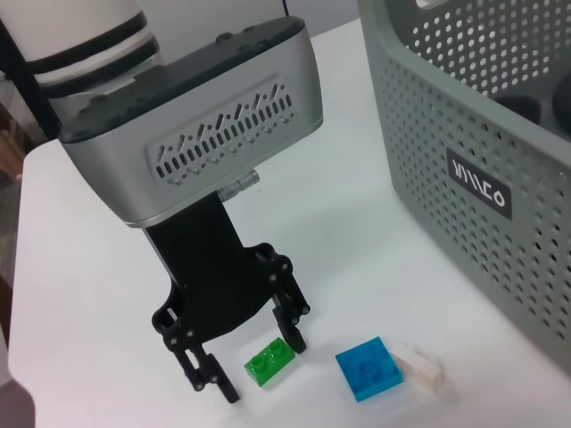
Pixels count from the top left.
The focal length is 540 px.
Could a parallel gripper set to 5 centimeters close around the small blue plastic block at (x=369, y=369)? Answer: Yes
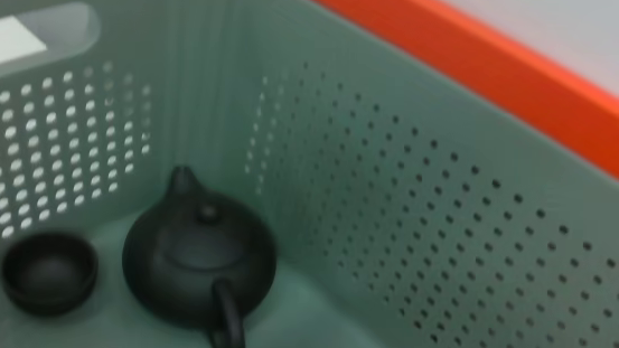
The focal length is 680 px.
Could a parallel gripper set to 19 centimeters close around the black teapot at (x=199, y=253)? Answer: Yes
